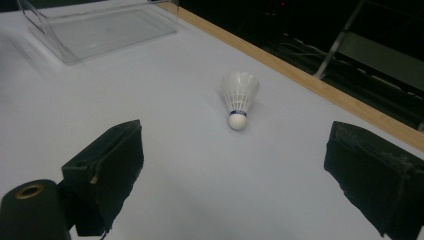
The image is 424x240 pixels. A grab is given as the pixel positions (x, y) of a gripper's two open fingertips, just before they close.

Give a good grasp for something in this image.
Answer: [[212, 85], [264, 99]]

